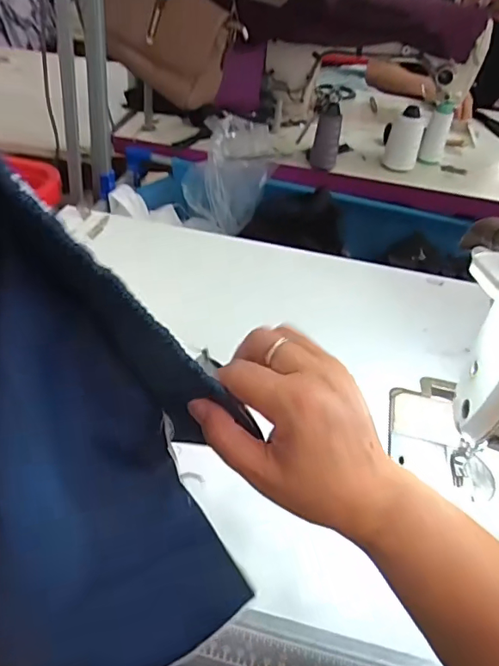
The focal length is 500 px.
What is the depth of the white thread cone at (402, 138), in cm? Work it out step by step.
Edges: (410, 105), (397, 172)
True size ≈ 13.2 cm
Apparent size = √((410 - 397)² + (172 - 105)²) = 68 px
Distance = focal length × true size / apparent size = 500 × 13.2 / 68 = 97.1 cm
